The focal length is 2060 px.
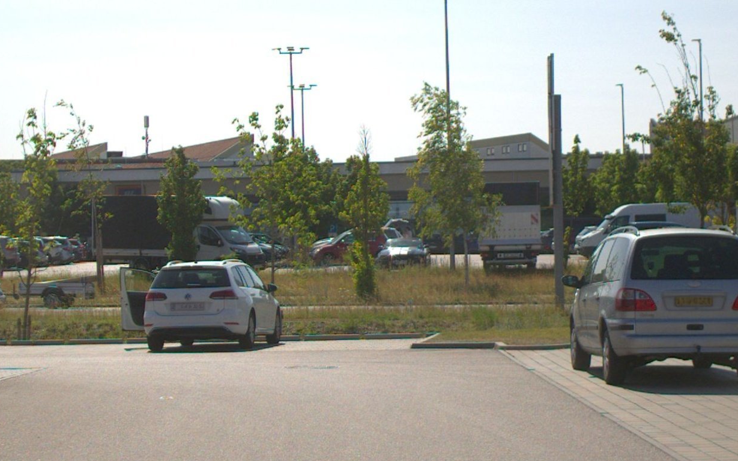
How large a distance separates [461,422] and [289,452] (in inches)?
127

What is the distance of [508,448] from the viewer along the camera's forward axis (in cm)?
1548

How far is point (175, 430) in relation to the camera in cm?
1636

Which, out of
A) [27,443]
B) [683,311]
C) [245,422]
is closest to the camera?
[27,443]

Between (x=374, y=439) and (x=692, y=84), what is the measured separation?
26953 millimetres

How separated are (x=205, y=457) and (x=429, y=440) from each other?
8.09ft

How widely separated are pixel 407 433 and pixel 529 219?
198ft

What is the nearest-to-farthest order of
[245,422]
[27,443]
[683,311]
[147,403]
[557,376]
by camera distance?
[27,443] < [245,422] < [147,403] < [683,311] < [557,376]

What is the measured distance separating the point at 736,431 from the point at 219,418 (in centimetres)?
440

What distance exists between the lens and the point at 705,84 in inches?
1647

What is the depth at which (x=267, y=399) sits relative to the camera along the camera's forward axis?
19990mm

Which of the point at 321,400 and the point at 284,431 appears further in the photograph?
the point at 321,400

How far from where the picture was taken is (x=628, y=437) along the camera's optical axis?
16.7 m

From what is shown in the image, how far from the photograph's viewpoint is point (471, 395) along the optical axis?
2106cm

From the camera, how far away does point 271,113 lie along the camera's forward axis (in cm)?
4189

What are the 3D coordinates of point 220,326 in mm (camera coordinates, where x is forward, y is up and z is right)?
(32903, -1523, -2378)

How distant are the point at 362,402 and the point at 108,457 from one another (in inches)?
226

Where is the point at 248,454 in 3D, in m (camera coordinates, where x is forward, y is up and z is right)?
(14.60, -1.58, -0.86)

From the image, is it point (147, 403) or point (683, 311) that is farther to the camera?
point (683, 311)

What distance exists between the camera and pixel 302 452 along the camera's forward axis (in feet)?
49.0

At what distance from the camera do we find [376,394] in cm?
2103

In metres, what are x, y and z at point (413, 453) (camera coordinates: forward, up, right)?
(15.01, -1.62, 0.32)

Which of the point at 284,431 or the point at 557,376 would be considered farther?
the point at 557,376
